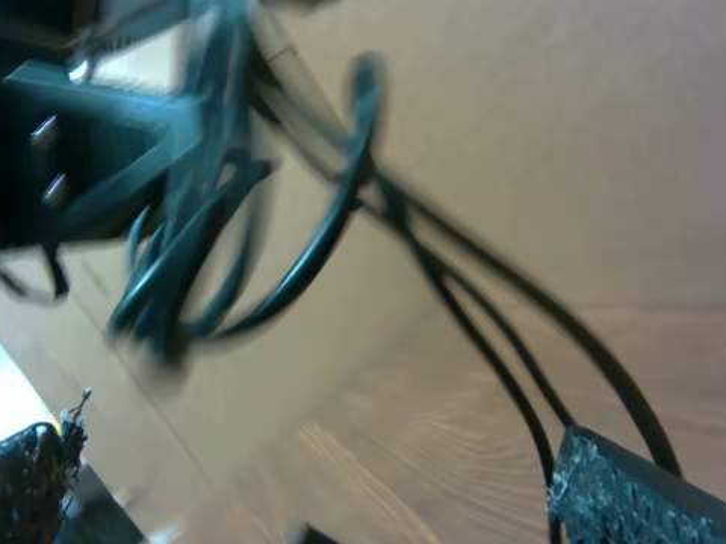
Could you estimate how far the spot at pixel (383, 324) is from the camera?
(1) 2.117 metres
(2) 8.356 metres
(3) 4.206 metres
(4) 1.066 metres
4

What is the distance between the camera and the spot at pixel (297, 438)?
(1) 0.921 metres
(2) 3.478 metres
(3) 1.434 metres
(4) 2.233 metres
1

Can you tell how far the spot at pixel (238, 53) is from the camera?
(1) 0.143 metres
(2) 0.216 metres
1

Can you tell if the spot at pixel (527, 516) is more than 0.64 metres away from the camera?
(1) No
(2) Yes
1

